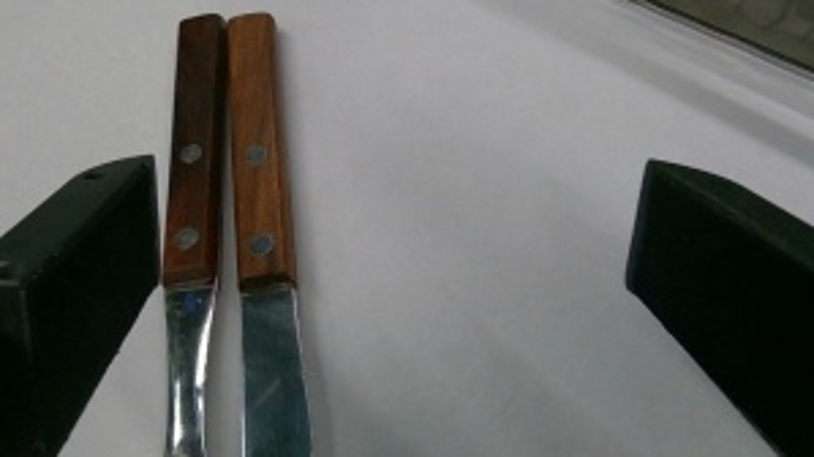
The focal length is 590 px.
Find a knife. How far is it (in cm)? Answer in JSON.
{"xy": [276, 420], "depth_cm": 11.9}
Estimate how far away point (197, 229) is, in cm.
14.4
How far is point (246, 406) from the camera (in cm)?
12.2
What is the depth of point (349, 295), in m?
0.138
